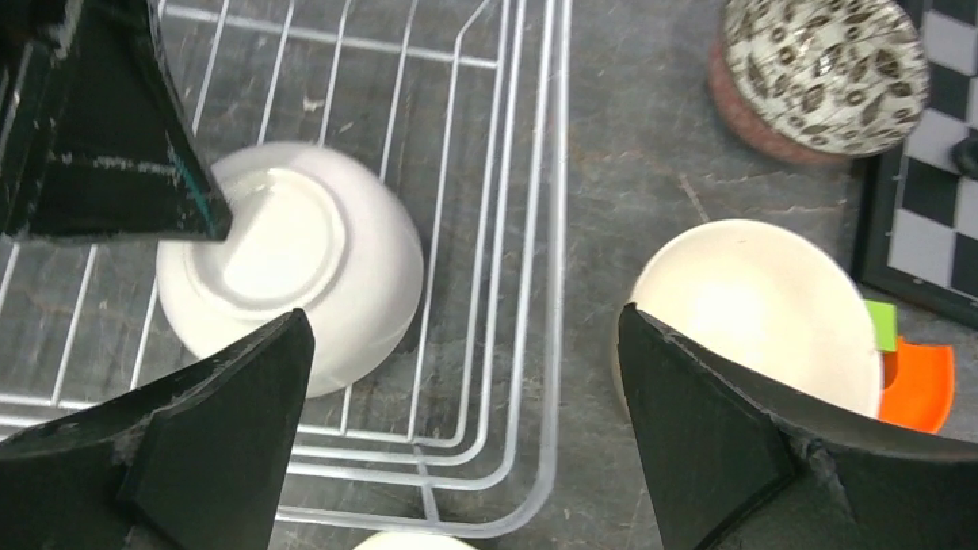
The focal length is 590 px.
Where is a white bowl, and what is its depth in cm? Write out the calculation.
Pixel: (737, 282)
Edge pixels: (659, 250), (877, 348)
Apparent size = √((877 − 659)² + (348 − 250)²) = 239 px
Physical size ≈ 10.6 cm
Distance from the camera = focal length × physical size / apparent size = 590 × 10.6 / 239 = 26.2 cm
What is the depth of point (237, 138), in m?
0.303
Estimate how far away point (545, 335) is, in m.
0.299
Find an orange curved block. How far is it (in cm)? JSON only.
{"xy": [917, 400], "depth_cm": 30.3}
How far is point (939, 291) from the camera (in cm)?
31.5
